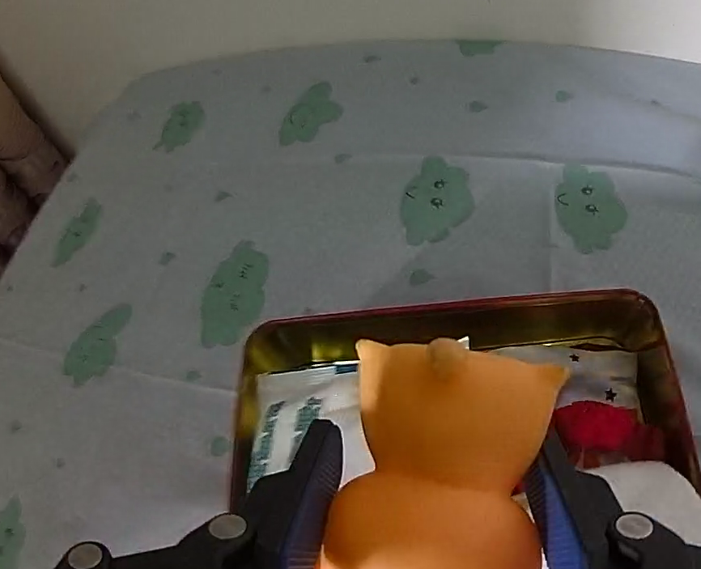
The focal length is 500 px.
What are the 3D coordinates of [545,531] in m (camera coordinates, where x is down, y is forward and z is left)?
(0.048, 0.082, -0.036)

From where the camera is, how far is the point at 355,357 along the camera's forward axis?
209 millimetres

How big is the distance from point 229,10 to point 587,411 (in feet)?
1.408

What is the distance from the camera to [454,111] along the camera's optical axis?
0.327 meters

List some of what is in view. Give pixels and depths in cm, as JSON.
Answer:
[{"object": "red tin", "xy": [669, 379], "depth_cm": 16.0}, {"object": "tabletop", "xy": [293, 241], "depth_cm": 30.1}, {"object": "orange rubber toy", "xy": [439, 516], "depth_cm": 8.2}]

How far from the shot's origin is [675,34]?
0.287 meters

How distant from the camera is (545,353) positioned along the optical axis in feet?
0.635

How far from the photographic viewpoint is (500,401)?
0.094 m

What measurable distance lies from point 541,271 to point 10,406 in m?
0.359

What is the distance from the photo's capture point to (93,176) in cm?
40.0

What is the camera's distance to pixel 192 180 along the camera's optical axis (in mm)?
356

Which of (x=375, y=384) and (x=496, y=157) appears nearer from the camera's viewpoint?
(x=375, y=384)

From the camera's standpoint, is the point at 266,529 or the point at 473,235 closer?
the point at 266,529

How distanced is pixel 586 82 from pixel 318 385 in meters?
0.286

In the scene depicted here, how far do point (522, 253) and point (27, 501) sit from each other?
1.104 feet

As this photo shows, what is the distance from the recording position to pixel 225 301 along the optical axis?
0.947ft

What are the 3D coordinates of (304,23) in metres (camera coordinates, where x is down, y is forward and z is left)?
(-0.228, 0.395, 0.047)

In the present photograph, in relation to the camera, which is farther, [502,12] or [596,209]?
[502,12]
